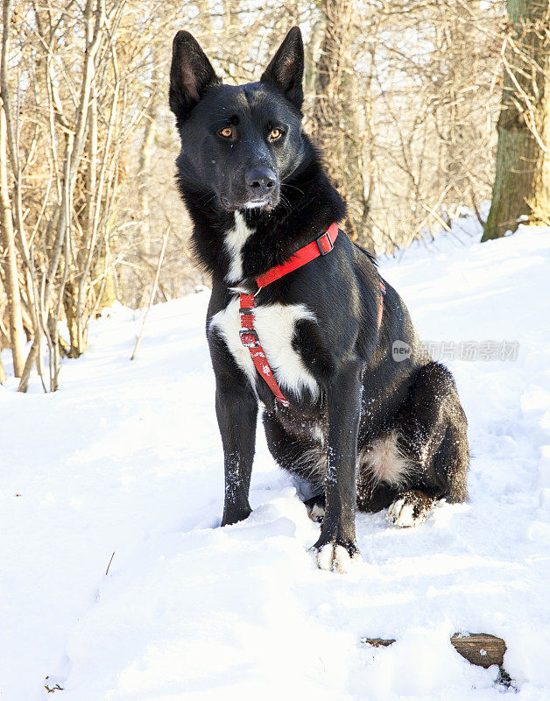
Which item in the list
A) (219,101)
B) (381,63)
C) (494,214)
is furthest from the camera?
(381,63)

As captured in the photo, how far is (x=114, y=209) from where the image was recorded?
5957mm

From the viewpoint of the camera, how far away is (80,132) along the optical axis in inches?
155

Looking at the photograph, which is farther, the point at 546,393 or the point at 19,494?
the point at 546,393

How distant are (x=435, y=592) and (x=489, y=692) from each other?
311 millimetres

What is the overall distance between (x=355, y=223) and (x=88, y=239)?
5401mm

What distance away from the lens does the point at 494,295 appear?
4438mm

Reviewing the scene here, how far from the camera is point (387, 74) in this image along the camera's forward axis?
964 centimetres

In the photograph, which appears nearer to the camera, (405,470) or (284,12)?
(405,470)

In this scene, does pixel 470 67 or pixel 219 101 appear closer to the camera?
pixel 219 101

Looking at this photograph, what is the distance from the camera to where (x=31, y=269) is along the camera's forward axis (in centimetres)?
393

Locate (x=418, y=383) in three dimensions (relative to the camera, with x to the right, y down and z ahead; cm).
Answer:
(61, 14, 249)

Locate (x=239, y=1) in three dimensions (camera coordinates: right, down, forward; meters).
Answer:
(-0.62, -6.11, 10.31)

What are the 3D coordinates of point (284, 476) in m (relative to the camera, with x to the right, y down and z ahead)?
(0.04, 0.59, 2.76)

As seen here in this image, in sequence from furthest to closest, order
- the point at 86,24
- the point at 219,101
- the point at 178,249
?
the point at 178,249 → the point at 86,24 → the point at 219,101

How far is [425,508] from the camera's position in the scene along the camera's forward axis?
2.35m

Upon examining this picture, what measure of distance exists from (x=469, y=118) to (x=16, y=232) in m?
8.11

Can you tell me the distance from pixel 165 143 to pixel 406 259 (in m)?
8.34

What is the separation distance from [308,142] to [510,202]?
488 centimetres

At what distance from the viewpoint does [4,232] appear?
13.2 feet

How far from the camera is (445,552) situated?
78.7 inches

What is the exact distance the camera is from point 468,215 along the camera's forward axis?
10.0 meters

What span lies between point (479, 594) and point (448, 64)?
27.3ft
